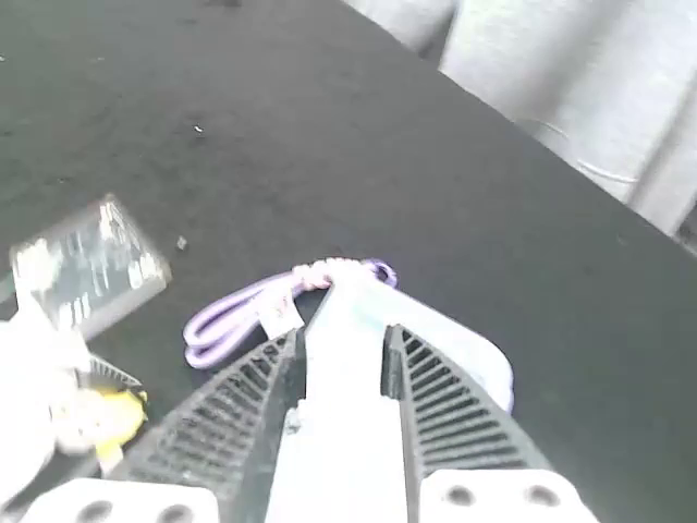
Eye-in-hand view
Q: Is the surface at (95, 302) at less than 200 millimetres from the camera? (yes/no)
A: No
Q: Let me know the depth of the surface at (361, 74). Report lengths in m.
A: The surface at (361, 74) sits about 0.449 metres away.
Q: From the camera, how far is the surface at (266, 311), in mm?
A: 308 millimetres.
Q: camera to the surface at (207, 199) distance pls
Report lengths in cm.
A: Somewhere near 35.4 centimetres.
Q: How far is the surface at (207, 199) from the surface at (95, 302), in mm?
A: Just about 101 millimetres.
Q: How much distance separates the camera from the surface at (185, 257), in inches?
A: 12.9 inches or so.
